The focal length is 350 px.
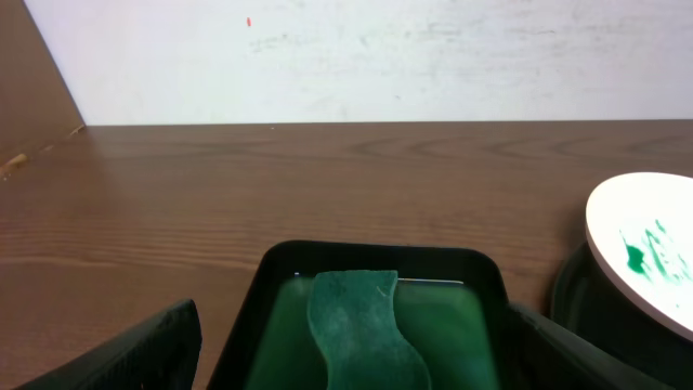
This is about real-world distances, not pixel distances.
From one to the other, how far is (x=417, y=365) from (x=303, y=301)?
0.369 feet

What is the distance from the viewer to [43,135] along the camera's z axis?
573 mm

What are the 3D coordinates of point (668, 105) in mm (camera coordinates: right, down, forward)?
(505, -143, 548)

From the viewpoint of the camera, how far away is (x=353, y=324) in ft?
0.80

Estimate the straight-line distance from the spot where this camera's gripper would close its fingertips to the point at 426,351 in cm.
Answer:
18.6

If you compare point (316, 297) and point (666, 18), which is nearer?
point (316, 297)

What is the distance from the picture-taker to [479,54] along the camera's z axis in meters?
0.52

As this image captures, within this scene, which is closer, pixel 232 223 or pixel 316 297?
pixel 316 297

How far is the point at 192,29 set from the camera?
0.53m

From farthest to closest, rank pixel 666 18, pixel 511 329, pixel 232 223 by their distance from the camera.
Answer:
pixel 666 18, pixel 232 223, pixel 511 329

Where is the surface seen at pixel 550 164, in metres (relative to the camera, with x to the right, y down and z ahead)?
(0.270, -0.043, 0.466)

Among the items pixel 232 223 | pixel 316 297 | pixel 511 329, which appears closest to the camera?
pixel 511 329

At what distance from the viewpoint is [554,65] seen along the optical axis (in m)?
0.52

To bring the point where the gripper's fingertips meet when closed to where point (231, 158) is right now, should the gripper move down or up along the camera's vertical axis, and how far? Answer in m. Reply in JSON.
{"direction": "up", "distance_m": 0.089}

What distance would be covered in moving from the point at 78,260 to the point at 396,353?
0.33 meters

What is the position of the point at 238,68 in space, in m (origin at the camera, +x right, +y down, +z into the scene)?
(-0.174, -0.203, 0.559)

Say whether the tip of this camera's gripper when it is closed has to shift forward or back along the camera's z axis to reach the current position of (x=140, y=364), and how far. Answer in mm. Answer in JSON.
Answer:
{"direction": "back", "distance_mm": 26}

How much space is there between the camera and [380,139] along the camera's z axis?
1.800 ft

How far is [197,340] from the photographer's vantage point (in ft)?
0.32

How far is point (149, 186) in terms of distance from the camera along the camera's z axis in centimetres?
46.1

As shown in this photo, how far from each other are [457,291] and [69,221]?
433mm

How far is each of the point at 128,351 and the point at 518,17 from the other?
0.58m

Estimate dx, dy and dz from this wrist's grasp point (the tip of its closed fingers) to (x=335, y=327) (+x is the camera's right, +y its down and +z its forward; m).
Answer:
(-0.008, 0.057, 0.148)

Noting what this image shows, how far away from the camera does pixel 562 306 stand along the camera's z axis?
274mm

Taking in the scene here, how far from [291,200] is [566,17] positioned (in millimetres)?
455

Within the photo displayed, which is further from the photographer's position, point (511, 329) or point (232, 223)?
point (232, 223)

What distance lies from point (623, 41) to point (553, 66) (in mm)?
93
